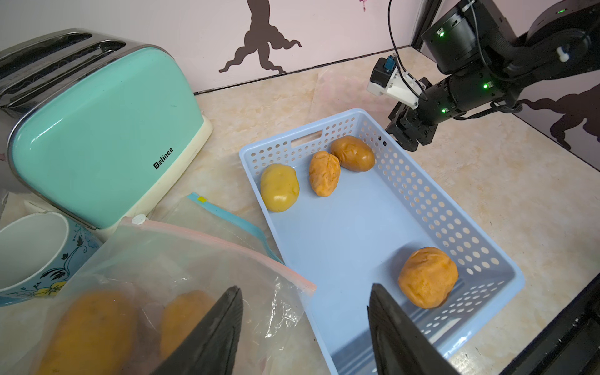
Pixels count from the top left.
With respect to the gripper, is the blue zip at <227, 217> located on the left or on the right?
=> left
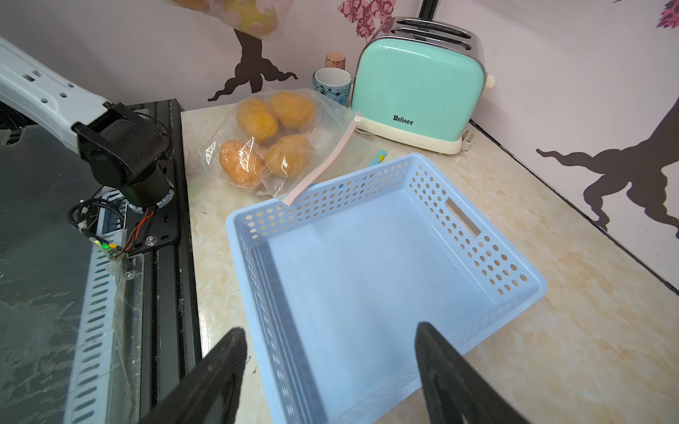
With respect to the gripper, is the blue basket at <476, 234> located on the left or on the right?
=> right
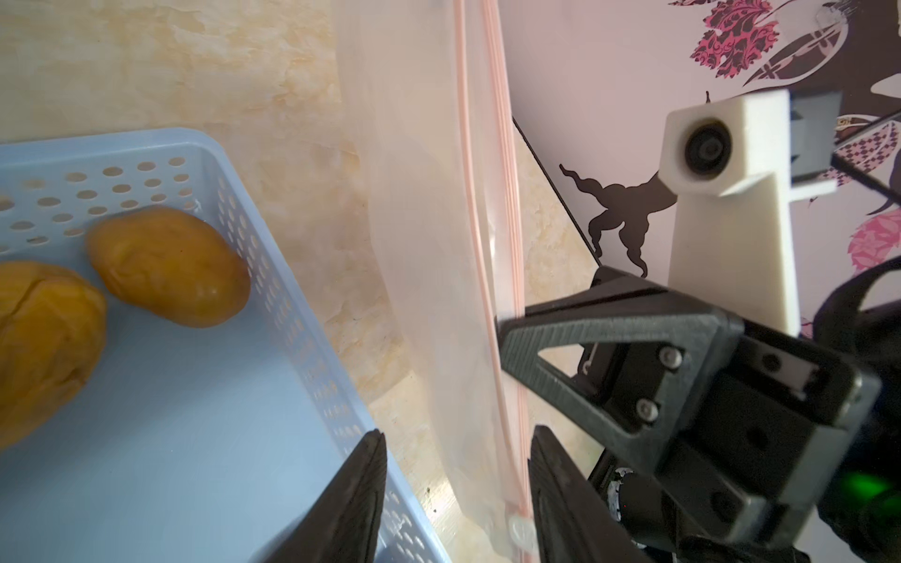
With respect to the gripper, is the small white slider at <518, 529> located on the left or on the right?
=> right
